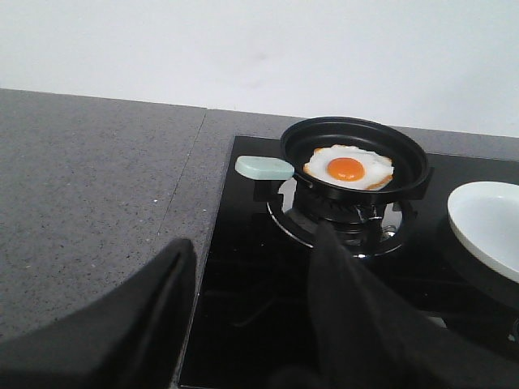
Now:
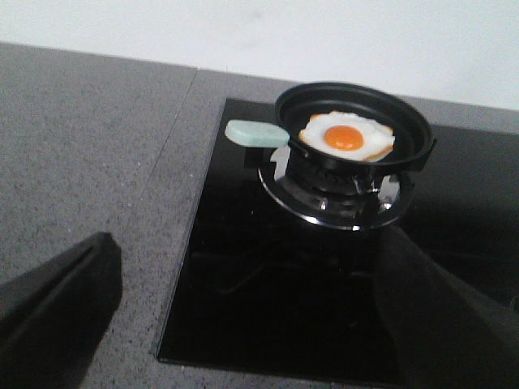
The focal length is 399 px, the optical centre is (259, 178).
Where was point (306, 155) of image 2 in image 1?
[310, 186]
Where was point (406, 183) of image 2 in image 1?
[409, 211]
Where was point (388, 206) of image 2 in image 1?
[392, 234]
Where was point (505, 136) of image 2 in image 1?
[504, 162]
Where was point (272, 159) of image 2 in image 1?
[280, 191]
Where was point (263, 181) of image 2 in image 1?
[271, 214]
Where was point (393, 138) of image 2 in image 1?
[392, 168]
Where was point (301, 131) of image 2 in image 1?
[305, 164]
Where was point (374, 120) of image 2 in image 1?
[373, 151]
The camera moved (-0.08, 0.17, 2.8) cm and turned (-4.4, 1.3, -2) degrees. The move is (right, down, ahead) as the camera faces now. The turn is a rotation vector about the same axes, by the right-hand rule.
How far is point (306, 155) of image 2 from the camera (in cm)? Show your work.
Same point in image 1: (310, 186)
Lens distortion: small
With the camera's turn undone = (310, 186) rotated by (4.4, -1.3, 2) degrees = (301, 157)
Parallax in x = 301 - 306 = -5 px, too small to triangulate
Depth ~ 37.9 cm
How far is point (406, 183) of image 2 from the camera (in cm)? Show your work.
Same point in image 1: (409, 211)
Lens distortion: small
With the camera's turn undone = (409, 211) rotated by (4.4, -1.3, 2) degrees = (398, 185)
Parallax in x = 398 - 406 = -8 px, too small to triangulate
Depth ~ 46.5 cm
